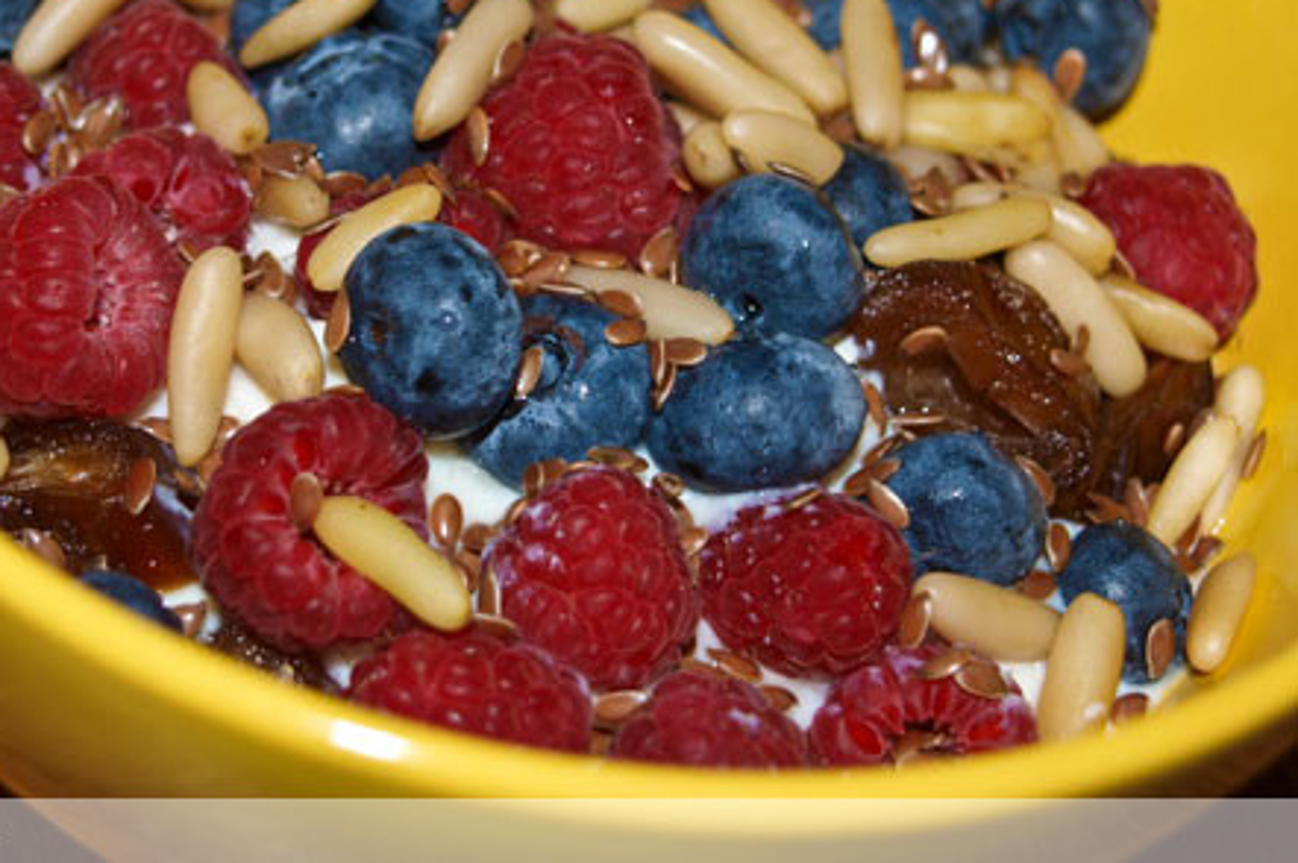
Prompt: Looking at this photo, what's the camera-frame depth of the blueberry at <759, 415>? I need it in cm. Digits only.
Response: 20.7

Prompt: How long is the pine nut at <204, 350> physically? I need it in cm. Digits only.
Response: 1.6

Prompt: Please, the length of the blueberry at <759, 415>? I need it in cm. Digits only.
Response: 1.6

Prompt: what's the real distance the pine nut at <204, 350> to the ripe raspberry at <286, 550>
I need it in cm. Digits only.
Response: 2.0

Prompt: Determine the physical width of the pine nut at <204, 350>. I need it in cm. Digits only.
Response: 0.4

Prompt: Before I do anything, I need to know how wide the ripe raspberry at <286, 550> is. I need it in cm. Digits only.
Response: 1.7

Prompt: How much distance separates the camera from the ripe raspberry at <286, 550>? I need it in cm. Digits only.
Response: 19.4

